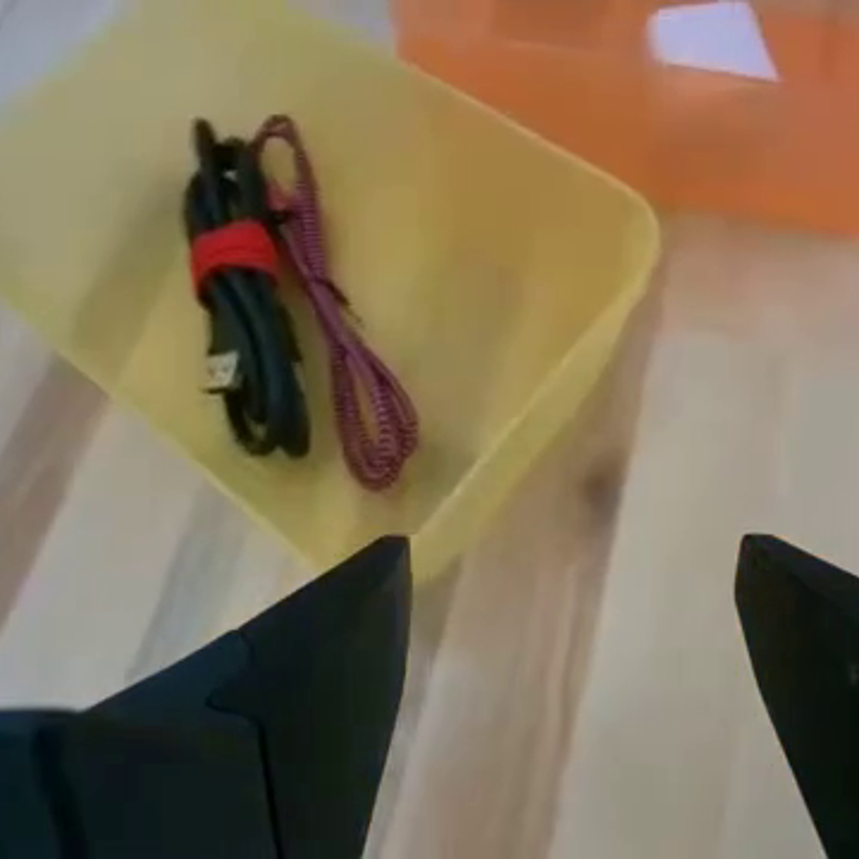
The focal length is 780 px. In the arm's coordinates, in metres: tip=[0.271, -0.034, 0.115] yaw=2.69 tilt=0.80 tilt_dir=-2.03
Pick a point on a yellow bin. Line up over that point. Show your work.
Yellow bin: pixel (492, 239)
Spot straight below the gripper: (549, 692)
Offset right in the picture ~ -0.017 m
Offset up in the picture ~ 0.144 m
Picture right, in the arm's axes = (cos(yaw), sin(yaw)) = (cos(2.69), sin(2.69)) = (-0.900, 0.436)
Picture up, in the arm's axes = (-sin(yaw), cos(yaw)) = (-0.436, -0.900)
Move = offset right * picture right + offset up * picture up = -0.017 * (-0.900, 0.436) + 0.144 * (-0.436, -0.900) = (-0.047, -0.137) m
Target = tip + move = (0.271, -0.034) + (-0.047, -0.137) = (0.224, -0.171) m
Length of the move = sqrt((-0.047)**2 + (-0.137)**2) = 0.145 m
Already lined up (within 0.02 m)? 0.145 >= 0.02, so no
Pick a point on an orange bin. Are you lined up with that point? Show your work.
Orange bin: pixel (779, 110)
Spot straight below the gripper: (549, 692)
Offset right in the picture ~ 0.070 m
Offset up in the picture ~ 0.157 m
Picture right, in the arm's axes = (cos(yaw), sin(yaw)) = (cos(2.69), sin(2.69)) = (-0.900, 0.436)
Picture up, in the arm's axes = (-sin(yaw), cos(yaw)) = (-0.436, -0.900)
Move = offset right * picture right + offset up * picture up = 0.070 * (-0.900, 0.436) + 0.157 * (-0.436, -0.900) = (-0.131, -0.111) m
Target = tip + move = (0.271, -0.034) + (-0.131, -0.111) = (0.140, -0.145) m
Length of the move = sqrt((-0.131)**2 + (-0.111)**2) = 0.172 m
Lined up (within 0.02 m)? 0.172 >= 0.02, so no
